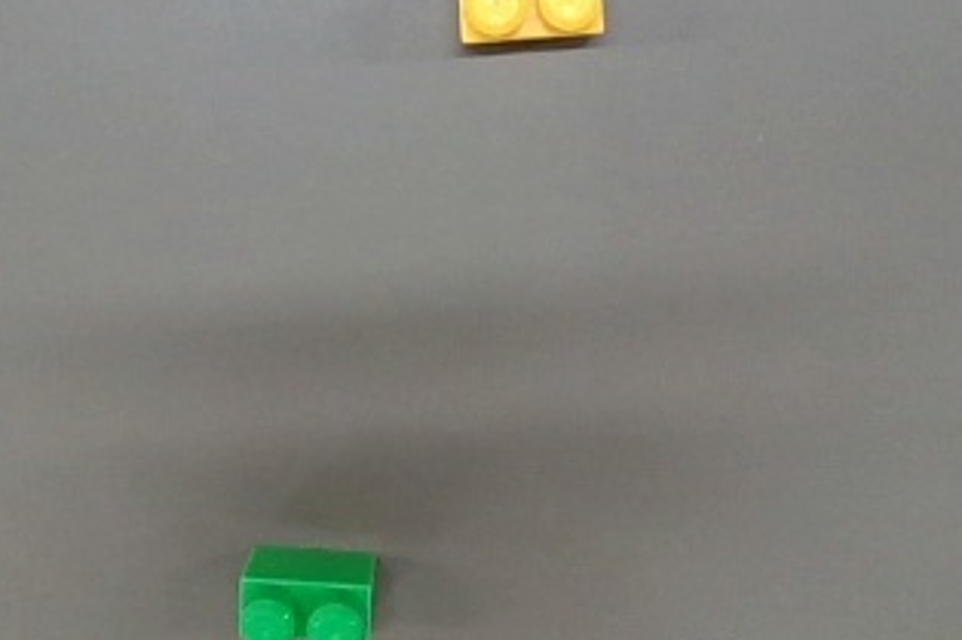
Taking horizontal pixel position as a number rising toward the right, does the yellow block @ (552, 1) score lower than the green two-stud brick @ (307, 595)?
no
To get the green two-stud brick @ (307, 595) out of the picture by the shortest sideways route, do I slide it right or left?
left
